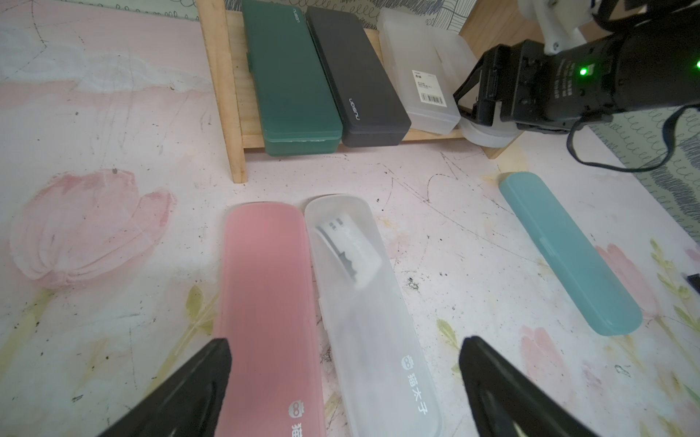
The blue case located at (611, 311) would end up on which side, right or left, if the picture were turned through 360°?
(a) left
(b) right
b
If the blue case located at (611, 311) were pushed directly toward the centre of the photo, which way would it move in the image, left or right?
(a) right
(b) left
b
